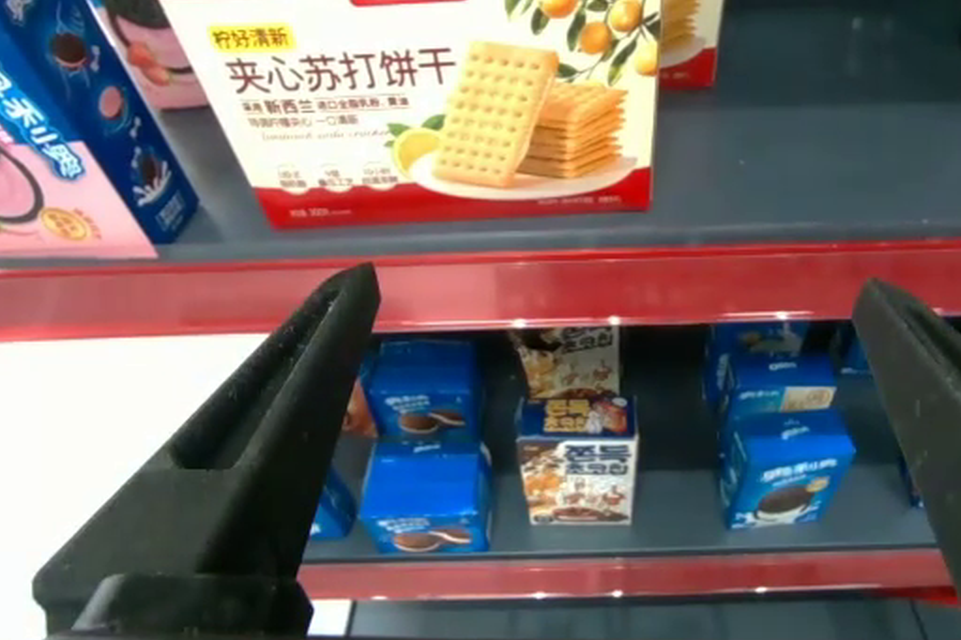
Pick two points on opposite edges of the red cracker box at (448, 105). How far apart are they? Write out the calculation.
Physical size: about 20.0 cm
Edge pixels: (213, 105), (654, 105)
Size in pixels = 654 - 213 = 441 px
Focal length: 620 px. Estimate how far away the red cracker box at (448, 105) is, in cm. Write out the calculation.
Distance = focal length * physical size / size in pixels = 620 * 20.0 / 441 = 28.1 cm
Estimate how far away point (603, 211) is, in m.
0.32
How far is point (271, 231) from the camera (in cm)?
32.9
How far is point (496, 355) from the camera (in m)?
0.82
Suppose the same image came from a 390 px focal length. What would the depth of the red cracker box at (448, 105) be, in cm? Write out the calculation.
Distance = focal length * physical size / size in pixels = 390 * 20.0 / 441 = 17.7 cm
